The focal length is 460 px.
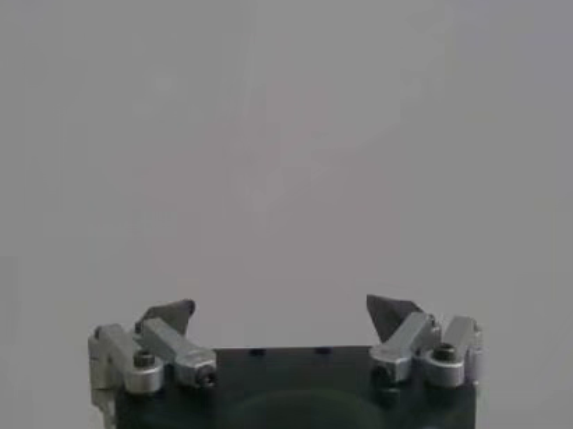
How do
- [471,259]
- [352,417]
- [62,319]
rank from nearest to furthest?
[352,417] → [471,259] → [62,319]

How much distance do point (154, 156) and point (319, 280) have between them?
0.215 meters

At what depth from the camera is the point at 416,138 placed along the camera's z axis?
440mm

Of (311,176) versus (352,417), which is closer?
(352,417)

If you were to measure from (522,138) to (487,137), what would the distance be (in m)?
0.029

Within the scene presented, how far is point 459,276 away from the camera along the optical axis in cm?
40.9

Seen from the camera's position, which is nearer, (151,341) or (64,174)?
(151,341)

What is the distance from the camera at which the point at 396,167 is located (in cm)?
43.6

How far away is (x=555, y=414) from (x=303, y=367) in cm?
34.7

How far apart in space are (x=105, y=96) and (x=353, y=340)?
0.361 m

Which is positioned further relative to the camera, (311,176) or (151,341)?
(311,176)

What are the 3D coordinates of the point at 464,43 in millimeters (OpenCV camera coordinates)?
(175, -168, 455)

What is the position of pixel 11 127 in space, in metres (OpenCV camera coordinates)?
(-0.304, -0.096, 0.493)

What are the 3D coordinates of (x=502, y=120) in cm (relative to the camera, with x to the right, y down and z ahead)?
(19.9, -8.7, 42.8)

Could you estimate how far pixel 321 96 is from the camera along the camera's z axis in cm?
46.6

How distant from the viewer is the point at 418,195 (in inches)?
16.74

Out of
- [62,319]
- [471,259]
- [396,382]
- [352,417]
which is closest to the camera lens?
[352,417]

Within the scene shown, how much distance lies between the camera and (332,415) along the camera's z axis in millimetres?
125

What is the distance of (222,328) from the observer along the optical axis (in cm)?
42.7

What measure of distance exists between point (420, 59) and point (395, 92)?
4.3 cm

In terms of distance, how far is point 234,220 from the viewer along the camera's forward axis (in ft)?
1.469

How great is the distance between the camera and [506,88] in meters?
0.434

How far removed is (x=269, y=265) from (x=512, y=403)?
238mm
